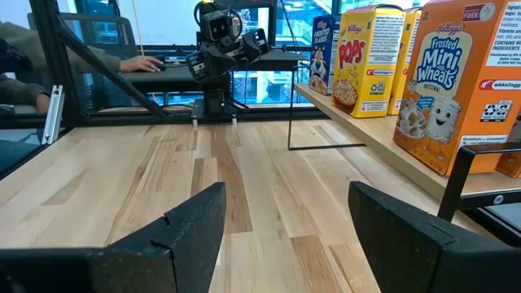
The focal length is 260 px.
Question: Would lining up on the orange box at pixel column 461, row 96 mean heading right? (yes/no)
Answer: yes

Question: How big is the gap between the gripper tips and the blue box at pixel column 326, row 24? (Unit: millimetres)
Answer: around 396 mm

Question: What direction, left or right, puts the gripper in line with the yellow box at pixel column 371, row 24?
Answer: right

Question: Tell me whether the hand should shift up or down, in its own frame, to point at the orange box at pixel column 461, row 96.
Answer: up

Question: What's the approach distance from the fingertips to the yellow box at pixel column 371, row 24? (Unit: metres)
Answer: around 0.215 m

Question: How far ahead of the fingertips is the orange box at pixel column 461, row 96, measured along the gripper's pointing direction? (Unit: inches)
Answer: around 3.3 in

